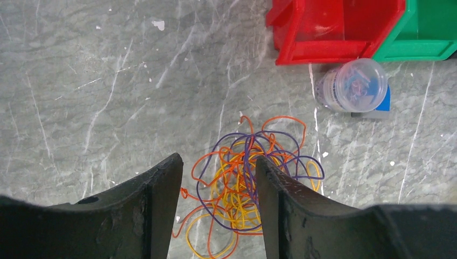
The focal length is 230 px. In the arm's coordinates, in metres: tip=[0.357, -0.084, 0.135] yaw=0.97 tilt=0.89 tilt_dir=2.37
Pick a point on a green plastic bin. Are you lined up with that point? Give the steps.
Green plastic bin: pixel (430, 40)
Where the gripper would land if lowered vertically: (199, 143)
Gap right in the picture ≈ 0.278 m
Gap up in the picture ≈ 0.130 m
Picture right, in the arm's axes = (cos(yaw), sin(yaw)) = (cos(0.97), sin(0.97)) = (0.565, 0.825)
Picture up, in the arm's axes = (-sin(yaw), cos(yaw)) = (-0.825, 0.565)
Move = gap right × picture right + gap up × picture up = 0.278 × (0.565, 0.825) + 0.130 × (-0.825, 0.565) = (0.050, 0.303) m
Goal = tip + move = (0.357, -0.084) + (0.050, 0.303) = (0.407, 0.219) m
Distance to move = √(0.050² + 0.303²) = 0.307 m
Lined up (within 0.02 m)? 0.307 ≥ 0.02, so no
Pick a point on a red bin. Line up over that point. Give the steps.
Red bin: pixel (329, 31)
Where the gripper would land if lowered vertically: (199, 143)
Gap right in the picture ≈ 0.164 m
Gap up in the picture ≈ 0.146 m
Picture right, in the arm's axes = (cos(yaw), sin(yaw)) = (cos(0.97), sin(0.97)) = (0.565, 0.825)
Picture up, in the arm's axes = (-sin(yaw), cos(yaw)) = (-0.825, 0.565)
Move = gap right × picture right + gap up × picture up = 0.164 × (0.565, 0.825) + 0.146 × (-0.825, 0.565) = (-0.028, 0.218) m
Goal = tip + move = (0.357, -0.084) + (-0.028, 0.218) = (0.329, 0.134) m
Distance to move = √((-0.028)² + 0.218²) = 0.220 m
Lined up before moving (within 0.02 m)? 0.220 ≥ 0.02, so no
